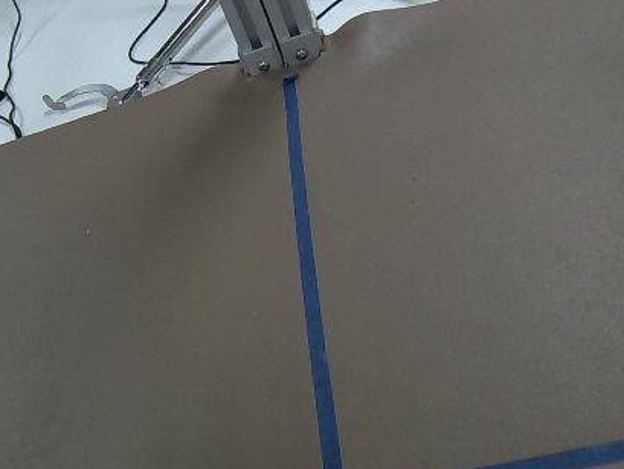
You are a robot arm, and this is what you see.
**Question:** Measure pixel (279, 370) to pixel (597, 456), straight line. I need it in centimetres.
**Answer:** Around 17.3 cm

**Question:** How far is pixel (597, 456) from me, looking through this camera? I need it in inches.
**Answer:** Around 12.8 in

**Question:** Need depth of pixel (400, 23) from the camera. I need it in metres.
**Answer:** Around 0.593 m

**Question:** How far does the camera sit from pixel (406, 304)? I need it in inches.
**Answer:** Around 16.2 in

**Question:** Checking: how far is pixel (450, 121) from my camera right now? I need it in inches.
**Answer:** Around 19.7 in

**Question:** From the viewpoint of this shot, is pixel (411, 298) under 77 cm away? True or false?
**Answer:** True

